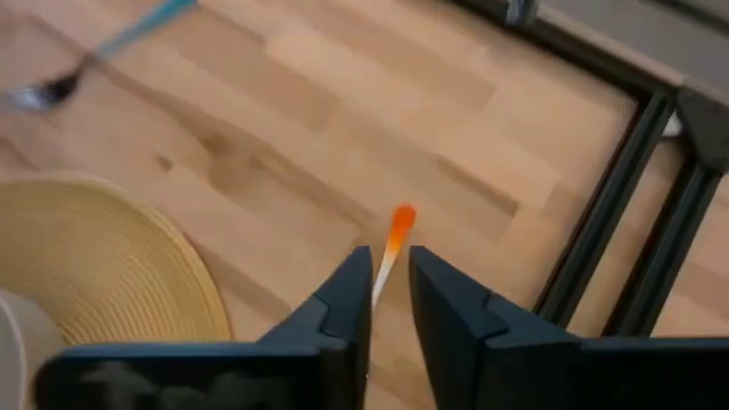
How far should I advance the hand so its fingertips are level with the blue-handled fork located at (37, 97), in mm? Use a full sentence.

In the pointing direction, the distance still to close between the jaws and the blue-handled fork located at (37, 97) is 261 millimeters.

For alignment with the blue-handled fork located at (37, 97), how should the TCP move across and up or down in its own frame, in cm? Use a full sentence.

To center the blue-handled fork located at (37, 97) on the tool axis, the gripper moves 31.7 centimeters to the left and 2.7 centimeters up.

